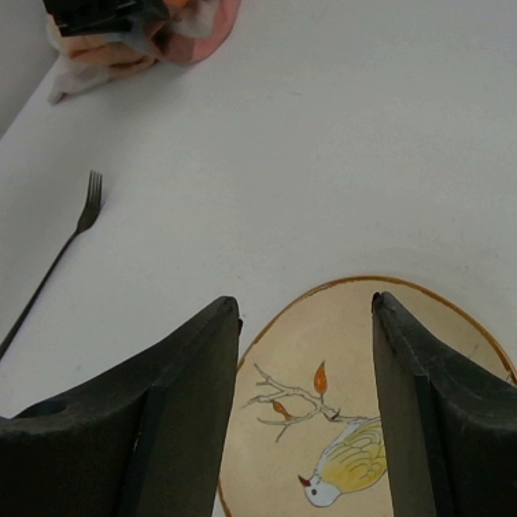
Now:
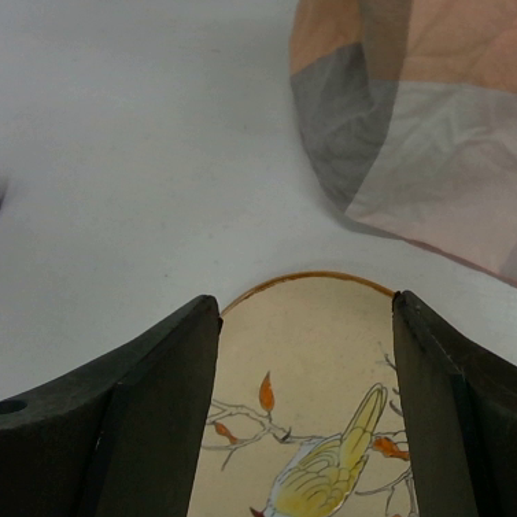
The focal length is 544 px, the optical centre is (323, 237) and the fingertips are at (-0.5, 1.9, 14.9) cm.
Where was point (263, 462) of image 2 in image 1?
[313, 437]
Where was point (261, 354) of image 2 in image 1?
[318, 345]
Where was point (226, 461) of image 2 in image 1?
[281, 434]
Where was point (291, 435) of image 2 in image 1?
[339, 415]
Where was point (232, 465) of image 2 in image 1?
[285, 438]
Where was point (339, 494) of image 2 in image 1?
[378, 468]
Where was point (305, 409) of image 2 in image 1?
[353, 393]
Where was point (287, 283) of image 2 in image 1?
[346, 284]
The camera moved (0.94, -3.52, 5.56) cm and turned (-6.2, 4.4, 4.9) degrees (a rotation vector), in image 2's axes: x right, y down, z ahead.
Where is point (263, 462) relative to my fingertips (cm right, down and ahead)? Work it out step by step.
Same point in image 1: (313, 437)
Lens distortion: small
Without the rotation = (313, 437) rotated by (6.2, -4.4, -4.9) degrees = (286, 375)
Disparity in y = 375 - 462 = -87 px
Pixels from centre = 375 - 237 = 138 px
Depth = (focal length · move down - pixels from centre · move ahead) / disparity = (544 · (-3.52) - 138 · 5.56) / (-87) = (-1914.88 - 767.28) / (-87) = -2682.16 / (-87) = 30.8 cm
Right of the camera ≈ -3.4 cm
Down from the camera ≈ 12.9 cm
From the fingertips = (right, down, depth) - fingertips = (-3.4, 12.9, 30.8) - (-0.5, 1.9, 14.9) = (-2.9, 11.0, 15.9) cm
Between the fingers? no
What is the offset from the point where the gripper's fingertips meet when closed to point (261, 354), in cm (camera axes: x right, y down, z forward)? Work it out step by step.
Same point in image 1: (318, 345)
Lens distortion: small
Without the rotation = (318, 345) rotated by (6.2, -4.4, -4.9) degrees = (283, 287)
Disparity in y = 287 - 354 = -67 px
Pixels from centre = 287 - 237 = 50 px
Depth = (focal length · move down - pixels from centre · move ahead) / disparity = (544 · (-3.52) - 50 · 5.56) / (-67) = (-1914.88 - 278) / (-67) = -2192.88 / (-67) = 32.7 cm
Right of the camera = (x - centre x) · depth / focal length = (261 - 323) · 32.7 / 544 = -3.7 cm
Down from the camera = (y - centre y) · depth / focal length = (354 - 237) · 32.7 / 544 = 7.0 cm
From the fingertips = (right, down, depth) - fingertips = (-3.7, 7.0, 32.7) - (-0.5, 1.9, 14.9) = (-3.2, 5.1, 17.8) cm
Between the fingers? no
